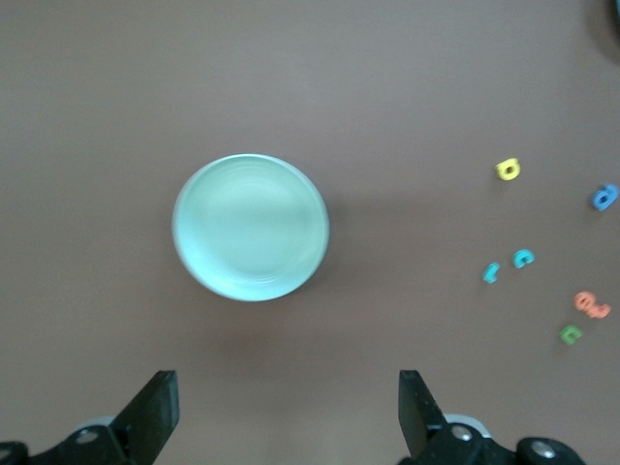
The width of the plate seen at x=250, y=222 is eight inches.
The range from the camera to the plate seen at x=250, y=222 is twenty inches.
